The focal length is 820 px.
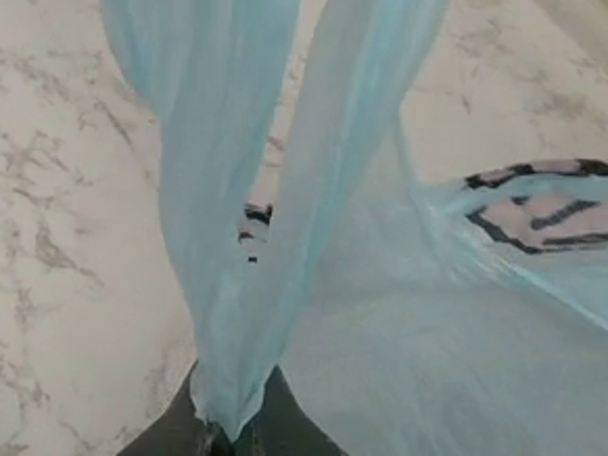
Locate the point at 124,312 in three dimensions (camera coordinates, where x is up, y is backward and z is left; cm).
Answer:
(-4.5, -42.3, 9.4)

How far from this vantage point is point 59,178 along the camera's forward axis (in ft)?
1.515

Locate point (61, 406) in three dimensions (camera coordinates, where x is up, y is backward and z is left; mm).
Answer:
(-88, -391, 119)

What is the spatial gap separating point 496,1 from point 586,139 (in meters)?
0.126

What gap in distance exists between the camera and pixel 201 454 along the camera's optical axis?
94 millimetres

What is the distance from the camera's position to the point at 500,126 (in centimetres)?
53.1

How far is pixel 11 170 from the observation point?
460 millimetres

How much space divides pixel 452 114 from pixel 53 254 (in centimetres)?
26.2

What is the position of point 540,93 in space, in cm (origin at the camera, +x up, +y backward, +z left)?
(8.8, -55.2, -15.3)

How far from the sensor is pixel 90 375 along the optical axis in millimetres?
402

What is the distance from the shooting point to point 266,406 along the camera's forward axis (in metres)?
0.113

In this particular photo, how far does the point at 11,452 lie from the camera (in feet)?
1.231

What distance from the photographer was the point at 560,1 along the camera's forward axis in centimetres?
60.4

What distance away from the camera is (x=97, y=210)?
45.4 centimetres
